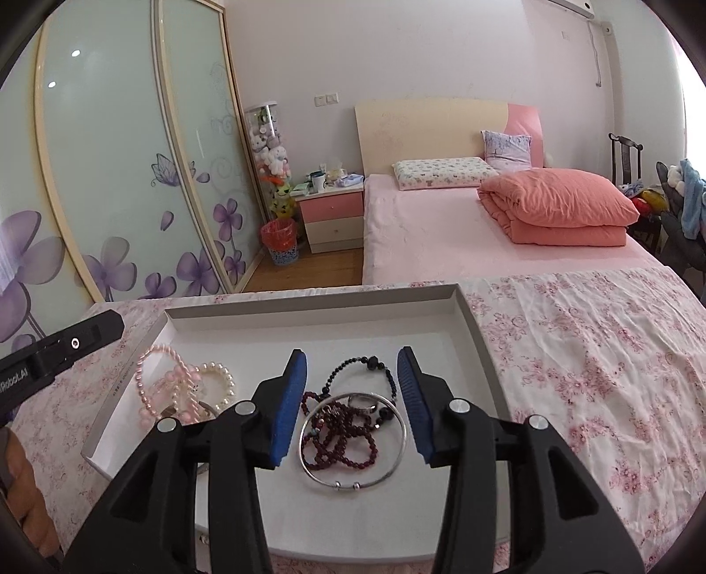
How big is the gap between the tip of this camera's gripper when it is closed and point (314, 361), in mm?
104

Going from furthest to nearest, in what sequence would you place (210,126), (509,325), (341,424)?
(210,126) → (509,325) → (341,424)

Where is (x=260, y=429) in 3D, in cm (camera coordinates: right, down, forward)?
(-2.7, 4.3, 7.0)

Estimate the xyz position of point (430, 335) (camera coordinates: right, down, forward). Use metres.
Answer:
(0.068, 0.042, 0.227)

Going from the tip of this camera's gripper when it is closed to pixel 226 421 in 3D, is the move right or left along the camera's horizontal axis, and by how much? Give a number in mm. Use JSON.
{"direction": "left", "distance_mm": 38}

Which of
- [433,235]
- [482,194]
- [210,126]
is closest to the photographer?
[433,235]

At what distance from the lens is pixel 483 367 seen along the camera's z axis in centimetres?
16.9

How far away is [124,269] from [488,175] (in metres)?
1.959

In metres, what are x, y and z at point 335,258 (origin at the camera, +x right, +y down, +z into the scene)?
(-0.119, -0.200, 1.894)

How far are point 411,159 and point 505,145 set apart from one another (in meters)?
0.722

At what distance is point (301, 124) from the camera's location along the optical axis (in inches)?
70.12

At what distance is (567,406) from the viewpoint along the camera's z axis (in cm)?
14.1

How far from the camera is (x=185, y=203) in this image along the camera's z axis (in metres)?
1.221

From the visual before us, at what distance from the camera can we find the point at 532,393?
0.530 ft

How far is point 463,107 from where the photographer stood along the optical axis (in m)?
1.553

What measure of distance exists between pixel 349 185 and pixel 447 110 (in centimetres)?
93.7

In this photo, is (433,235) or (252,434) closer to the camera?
(252,434)

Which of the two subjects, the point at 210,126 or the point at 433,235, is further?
the point at 210,126

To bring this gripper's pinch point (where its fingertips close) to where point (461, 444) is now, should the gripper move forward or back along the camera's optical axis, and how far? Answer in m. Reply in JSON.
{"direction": "back", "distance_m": 0.068}

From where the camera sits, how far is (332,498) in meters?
0.129

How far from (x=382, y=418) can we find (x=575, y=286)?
10.73 inches

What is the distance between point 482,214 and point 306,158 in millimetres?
1407

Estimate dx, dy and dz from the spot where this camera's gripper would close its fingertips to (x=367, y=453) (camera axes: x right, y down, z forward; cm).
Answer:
(0.9, 7.0, 2.2)

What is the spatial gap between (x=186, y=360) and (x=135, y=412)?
85 millimetres

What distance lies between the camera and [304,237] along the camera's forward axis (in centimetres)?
206.3

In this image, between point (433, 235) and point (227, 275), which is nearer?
point (433, 235)

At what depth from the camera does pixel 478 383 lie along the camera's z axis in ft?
0.562
